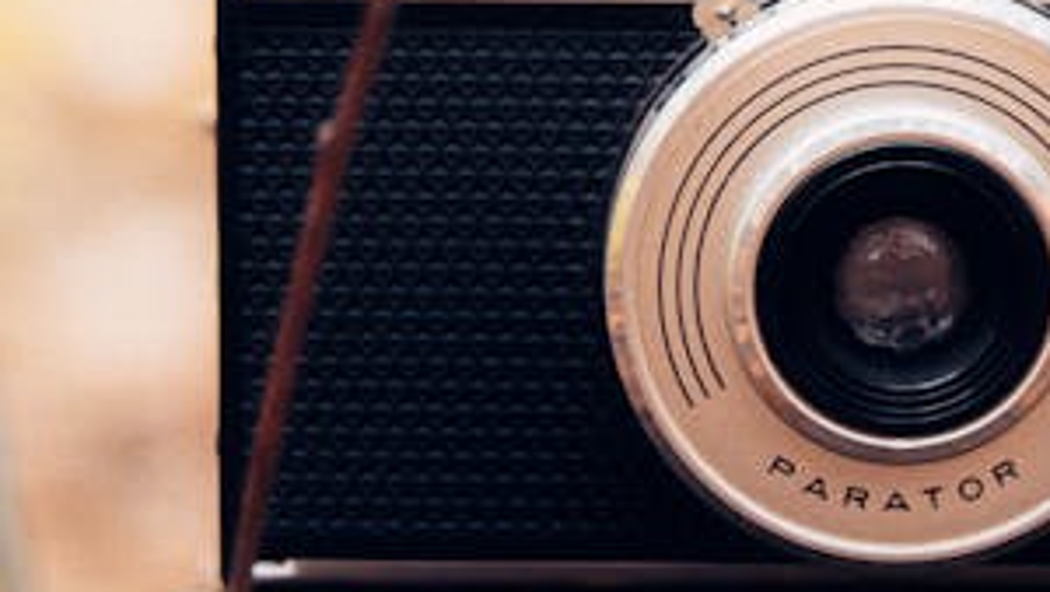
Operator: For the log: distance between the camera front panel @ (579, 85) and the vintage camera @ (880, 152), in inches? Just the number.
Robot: 1
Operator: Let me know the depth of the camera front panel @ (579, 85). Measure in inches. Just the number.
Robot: 16
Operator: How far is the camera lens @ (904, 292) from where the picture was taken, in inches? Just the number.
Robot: 16
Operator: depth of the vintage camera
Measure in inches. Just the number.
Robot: 16
